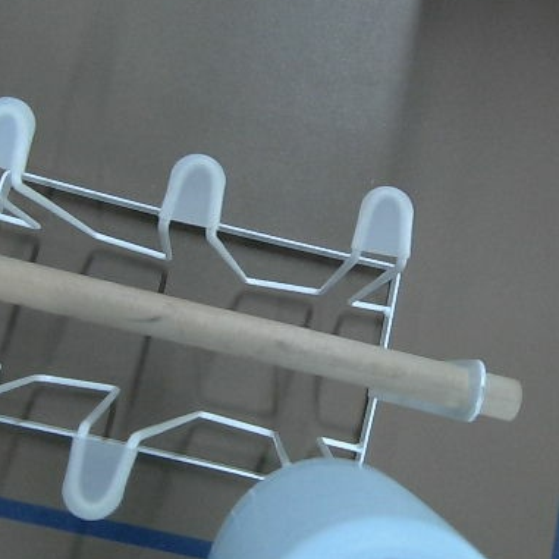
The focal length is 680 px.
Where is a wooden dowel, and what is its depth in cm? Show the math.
Location: (415, 377)
Edge pixels: (148, 333), (158, 293)
Span in the image = sqrt((158 - 148)**2 + (333 - 293)**2) = 41 px
Actual span ~ 1.3 cm
Depth = focal length * actual span / span in the image = 680 * 1.3 / 41 = 21.6 cm
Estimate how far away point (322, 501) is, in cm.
16.3
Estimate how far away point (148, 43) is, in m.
0.407
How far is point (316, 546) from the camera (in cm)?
14.2
